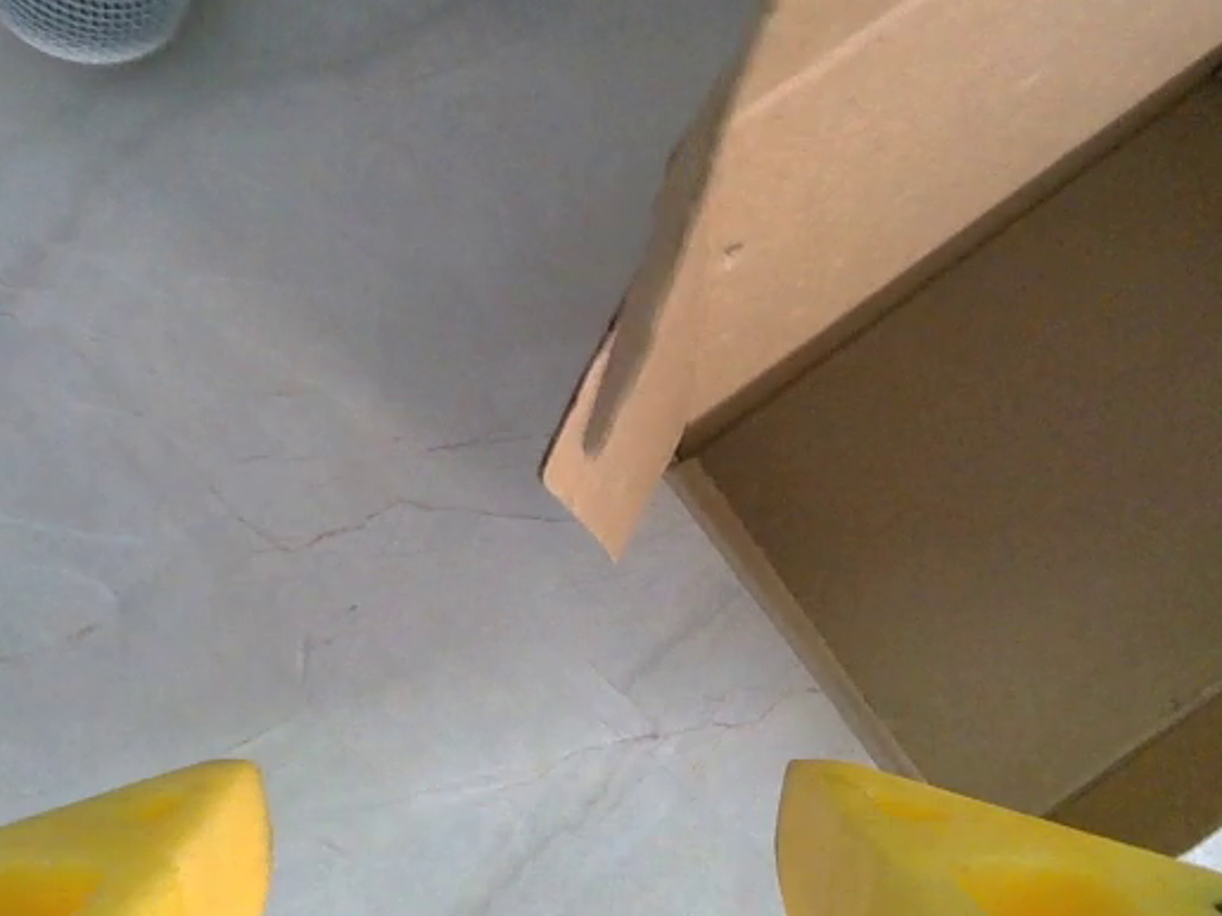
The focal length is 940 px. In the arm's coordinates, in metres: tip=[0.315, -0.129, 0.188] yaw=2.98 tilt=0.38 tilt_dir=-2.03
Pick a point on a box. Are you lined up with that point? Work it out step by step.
Box: pixel (945, 347)
Where the gripper would land: (448, 528)
Gap right in the picture ≈ 0.144 m
Gap up in the picture ≈ 0.050 m
Picture right, in the arm's axes = (cos(yaw), sin(yaw)) = (cos(2.98), sin(2.98)) = (-0.987, 0.161)
Picture up, in the arm's axes = (-sin(yaw), cos(yaw)) = (-0.161, -0.987)
Move = gap right × picture right + gap up × picture up = 0.144 × (-0.987, 0.161) + 0.050 × (-0.161, -0.987) = (-0.150, -0.026) m
Goal = tip + move = (0.315, -0.129) + (-0.150, -0.026) = (0.165, -0.155) m
Distance to move = √((-0.150)² + (-0.026)²) = 0.152 m
Lined up (within 0.02 m)? 0.152 ≥ 0.02, so no
